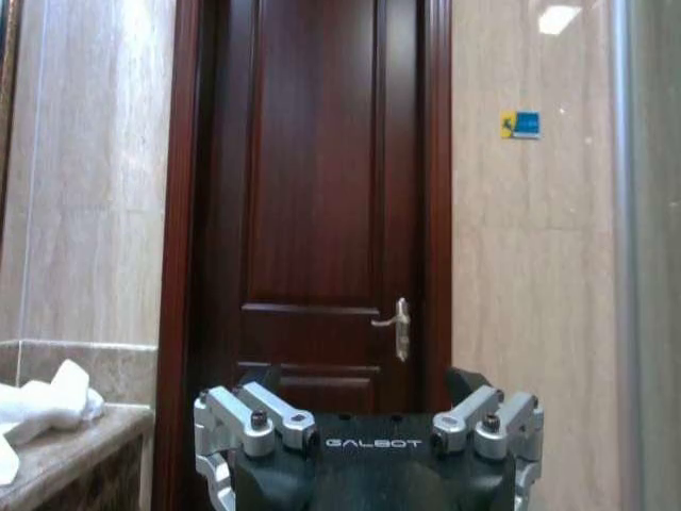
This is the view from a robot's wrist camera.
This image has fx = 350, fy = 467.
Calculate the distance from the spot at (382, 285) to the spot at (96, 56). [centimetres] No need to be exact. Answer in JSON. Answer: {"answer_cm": 100}
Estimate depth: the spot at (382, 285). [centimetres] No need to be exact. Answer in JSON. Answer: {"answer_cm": 110}
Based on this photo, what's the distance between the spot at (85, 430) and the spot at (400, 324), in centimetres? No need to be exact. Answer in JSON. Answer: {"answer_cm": 82}
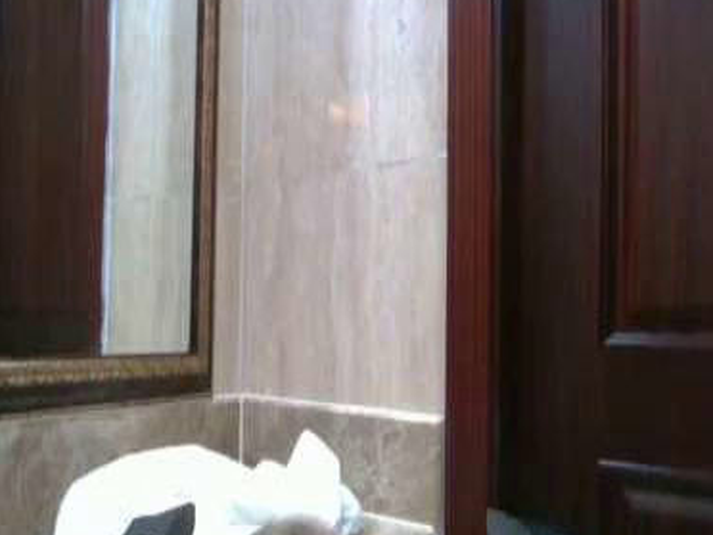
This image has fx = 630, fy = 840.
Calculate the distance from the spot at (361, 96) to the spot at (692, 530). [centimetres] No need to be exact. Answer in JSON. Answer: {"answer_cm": 66}
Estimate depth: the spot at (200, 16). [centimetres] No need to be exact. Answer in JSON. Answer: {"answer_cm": 100}
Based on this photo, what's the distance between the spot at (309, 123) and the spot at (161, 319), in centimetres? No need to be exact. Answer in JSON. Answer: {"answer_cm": 40}
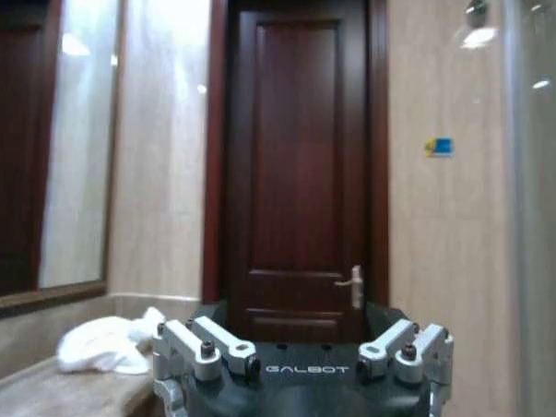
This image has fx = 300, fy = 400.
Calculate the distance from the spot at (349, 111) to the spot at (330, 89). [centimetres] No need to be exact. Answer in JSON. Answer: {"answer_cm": 13}
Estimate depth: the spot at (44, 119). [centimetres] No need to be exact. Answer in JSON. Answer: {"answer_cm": 144}
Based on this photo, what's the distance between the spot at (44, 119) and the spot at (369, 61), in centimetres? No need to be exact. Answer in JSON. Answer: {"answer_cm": 155}
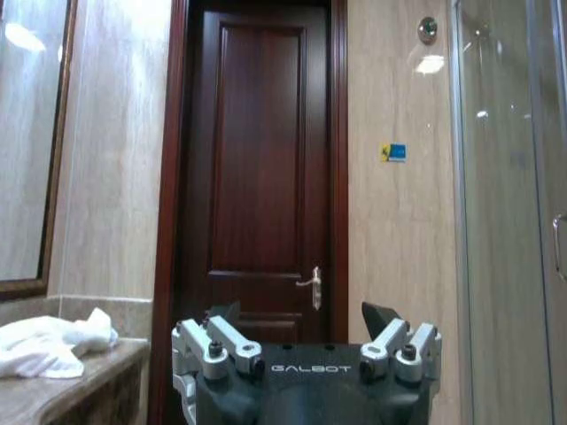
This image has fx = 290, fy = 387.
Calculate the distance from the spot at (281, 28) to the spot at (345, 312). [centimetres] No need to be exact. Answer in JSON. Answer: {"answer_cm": 110}
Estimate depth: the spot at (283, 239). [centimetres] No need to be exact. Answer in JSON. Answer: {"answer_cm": 137}
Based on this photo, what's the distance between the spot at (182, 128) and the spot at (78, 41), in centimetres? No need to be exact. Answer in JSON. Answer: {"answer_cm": 54}
